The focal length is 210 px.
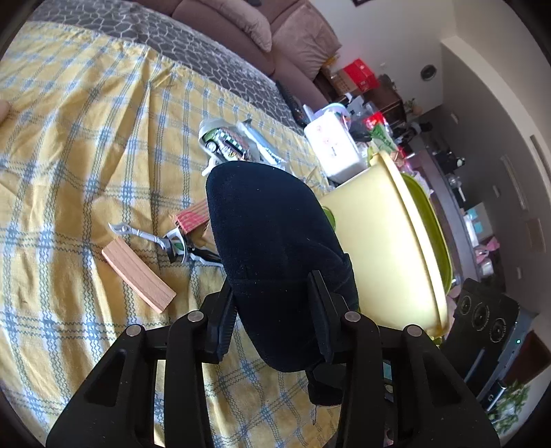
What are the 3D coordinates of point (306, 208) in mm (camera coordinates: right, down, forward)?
(23, -10, 147)

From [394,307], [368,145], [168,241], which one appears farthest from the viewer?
[368,145]

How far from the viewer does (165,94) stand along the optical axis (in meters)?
0.185

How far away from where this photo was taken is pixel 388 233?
0.203 metres

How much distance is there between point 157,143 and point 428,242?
26.7cm

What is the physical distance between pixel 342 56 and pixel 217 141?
7.536 feet

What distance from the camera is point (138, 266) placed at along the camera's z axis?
0.105m

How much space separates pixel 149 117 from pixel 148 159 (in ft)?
0.171

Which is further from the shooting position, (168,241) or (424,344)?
(168,241)

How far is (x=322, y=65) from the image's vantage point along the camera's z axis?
55.30 inches

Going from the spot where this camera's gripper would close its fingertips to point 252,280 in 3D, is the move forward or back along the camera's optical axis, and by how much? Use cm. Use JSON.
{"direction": "back", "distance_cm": 3.2}

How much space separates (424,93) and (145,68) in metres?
3.738

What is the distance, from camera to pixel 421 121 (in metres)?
2.737

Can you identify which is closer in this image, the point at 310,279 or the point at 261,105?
the point at 310,279

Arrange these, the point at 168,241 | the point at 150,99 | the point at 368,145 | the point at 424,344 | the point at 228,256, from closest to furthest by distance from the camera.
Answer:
the point at 424,344
the point at 228,256
the point at 168,241
the point at 150,99
the point at 368,145

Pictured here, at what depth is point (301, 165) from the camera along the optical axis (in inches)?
15.20

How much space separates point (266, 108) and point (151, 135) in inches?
11.99

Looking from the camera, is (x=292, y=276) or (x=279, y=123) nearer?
(x=292, y=276)

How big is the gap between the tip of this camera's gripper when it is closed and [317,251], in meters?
0.032

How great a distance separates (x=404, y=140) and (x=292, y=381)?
352.5 centimetres

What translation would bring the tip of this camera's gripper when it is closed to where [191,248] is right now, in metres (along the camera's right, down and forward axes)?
(-0.058, -0.016, 0.012)

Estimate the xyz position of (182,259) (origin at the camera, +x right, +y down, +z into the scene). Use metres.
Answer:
(-0.064, 0.026, 0.138)

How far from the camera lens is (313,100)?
4.010 ft

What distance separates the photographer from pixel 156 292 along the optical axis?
0.106m

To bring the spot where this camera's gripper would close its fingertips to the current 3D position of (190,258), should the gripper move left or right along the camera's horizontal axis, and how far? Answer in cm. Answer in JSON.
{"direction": "left", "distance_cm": 6.0}

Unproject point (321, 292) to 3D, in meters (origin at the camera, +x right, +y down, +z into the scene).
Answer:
(0.022, 0.033, 0.094)

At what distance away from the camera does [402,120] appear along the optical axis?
2.266 meters
